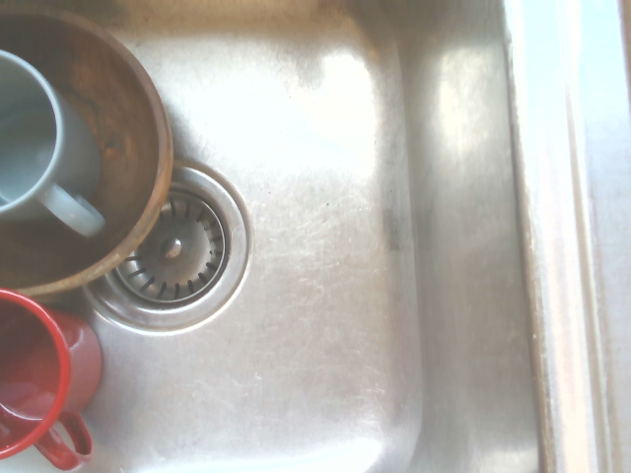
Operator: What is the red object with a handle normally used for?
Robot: Drinking hot beverages
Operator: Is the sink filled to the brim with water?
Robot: No, it isn't
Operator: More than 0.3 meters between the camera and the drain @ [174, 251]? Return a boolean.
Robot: true
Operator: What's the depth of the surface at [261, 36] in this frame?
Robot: 0.409 meters
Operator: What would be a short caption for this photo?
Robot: Dishes in a stainless steel sink
